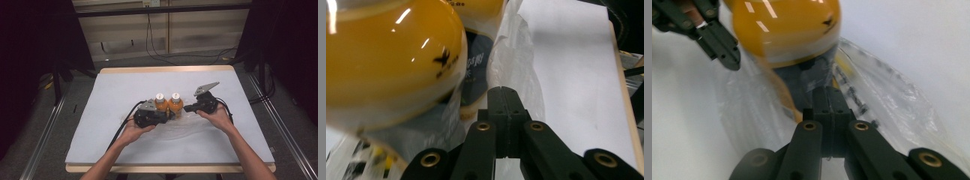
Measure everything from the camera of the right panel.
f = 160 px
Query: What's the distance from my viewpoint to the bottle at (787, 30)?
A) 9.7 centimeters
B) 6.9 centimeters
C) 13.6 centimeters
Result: B
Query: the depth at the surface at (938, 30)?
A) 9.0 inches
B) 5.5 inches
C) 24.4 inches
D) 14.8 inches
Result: A
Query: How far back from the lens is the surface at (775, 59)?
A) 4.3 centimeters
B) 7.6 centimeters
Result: B
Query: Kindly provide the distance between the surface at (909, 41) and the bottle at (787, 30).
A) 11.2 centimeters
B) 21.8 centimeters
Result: B
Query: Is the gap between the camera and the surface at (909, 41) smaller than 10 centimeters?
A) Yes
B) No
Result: B
